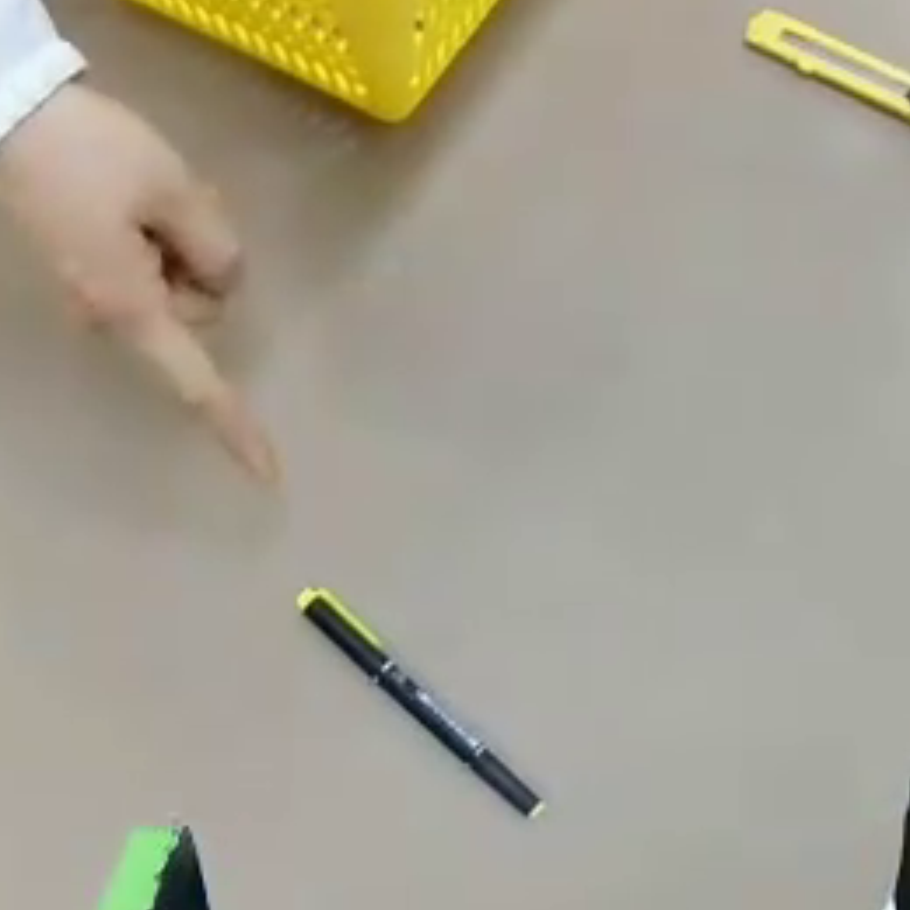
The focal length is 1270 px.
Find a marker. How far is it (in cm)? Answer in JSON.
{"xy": [316, 607], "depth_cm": 52.4}
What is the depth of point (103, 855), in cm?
50.4
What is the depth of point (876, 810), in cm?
49.4
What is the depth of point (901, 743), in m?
0.502
